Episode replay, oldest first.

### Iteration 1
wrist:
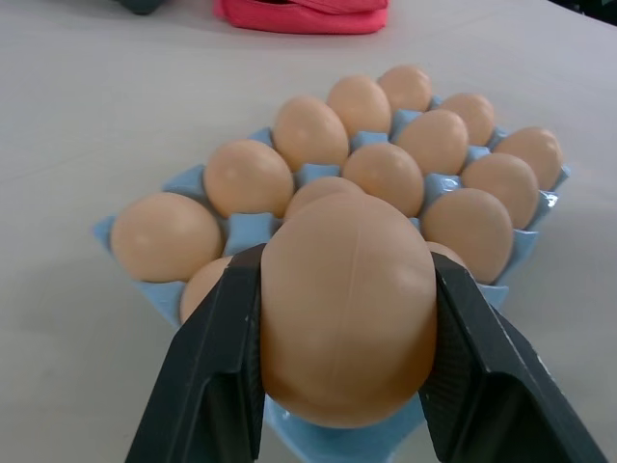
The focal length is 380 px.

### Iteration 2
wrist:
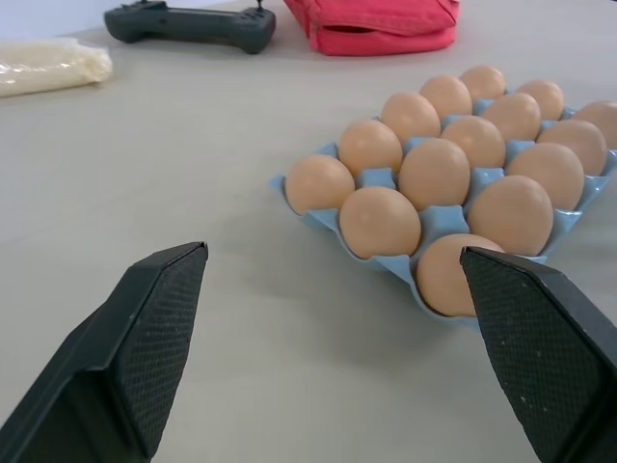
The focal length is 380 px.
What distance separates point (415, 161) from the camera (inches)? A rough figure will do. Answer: about 8 in
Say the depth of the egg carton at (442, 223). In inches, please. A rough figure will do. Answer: about 7 in
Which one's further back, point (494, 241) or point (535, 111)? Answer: point (535, 111)
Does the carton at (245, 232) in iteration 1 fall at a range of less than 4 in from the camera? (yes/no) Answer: no
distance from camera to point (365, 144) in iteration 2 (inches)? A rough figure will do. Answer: about 9 in
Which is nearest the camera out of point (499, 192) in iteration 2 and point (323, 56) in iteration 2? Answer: point (499, 192) in iteration 2
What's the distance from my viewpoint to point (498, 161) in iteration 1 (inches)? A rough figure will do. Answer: about 7 in
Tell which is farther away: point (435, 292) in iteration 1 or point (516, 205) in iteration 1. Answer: point (516, 205) in iteration 1
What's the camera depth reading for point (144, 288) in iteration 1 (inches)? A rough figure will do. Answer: about 5 in
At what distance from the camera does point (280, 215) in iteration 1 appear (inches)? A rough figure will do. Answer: about 7 in
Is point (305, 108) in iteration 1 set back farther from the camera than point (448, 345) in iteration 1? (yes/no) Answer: yes
